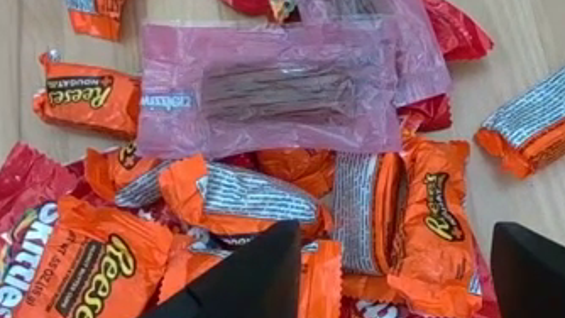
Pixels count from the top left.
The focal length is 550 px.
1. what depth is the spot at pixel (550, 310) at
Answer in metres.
About 0.077 metres.
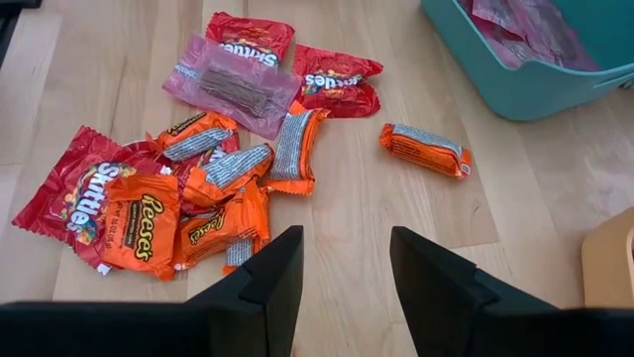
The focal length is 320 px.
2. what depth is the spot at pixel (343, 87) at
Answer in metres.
About 0.276 metres.
